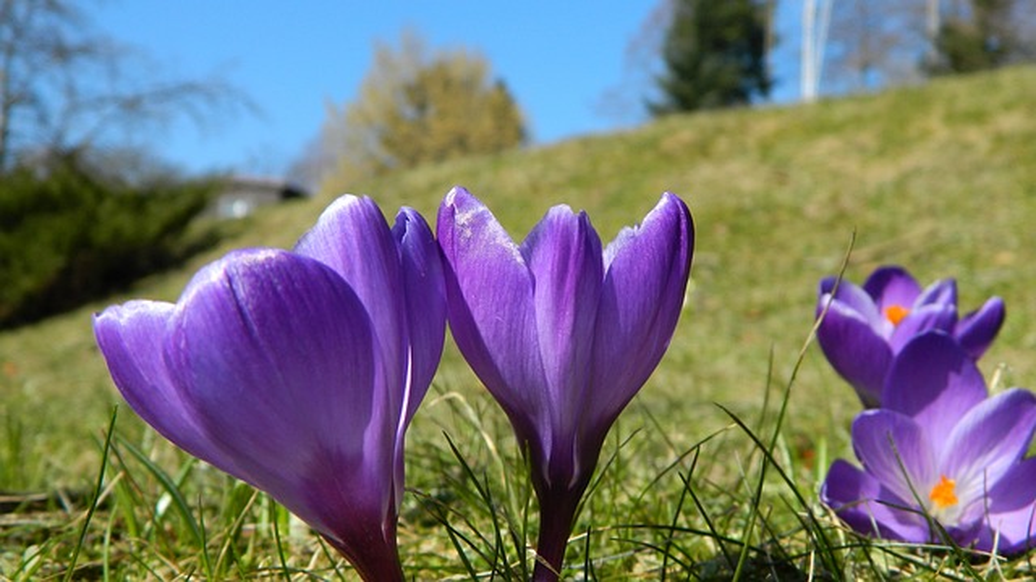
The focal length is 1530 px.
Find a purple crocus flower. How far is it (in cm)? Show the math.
Position in the image: (892, 324)
Edge pixels: (816, 335), (1002, 307)
Apparent size = sqrt((1002 - 816)^2 + (335 - 307)^2) = 188 px
Real size: about 4.5 cm
Distance = focal length * real size / apparent size = 1530 * 4.5 / 188 = 36.6 cm
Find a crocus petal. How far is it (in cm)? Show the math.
Position in the image: (284, 380)
Edge pixels: (219, 261), (365, 522)
Apparent size = sqrt((365 - 219)^2 + (522 - 261)^2) = 299 px
Real size: about 4.6 cm
Distance = focal length * real size / apparent size = 1530 * 4.6 / 299 = 23.5 cm
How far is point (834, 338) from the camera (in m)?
0.36
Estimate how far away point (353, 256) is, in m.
0.24
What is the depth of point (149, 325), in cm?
24.4
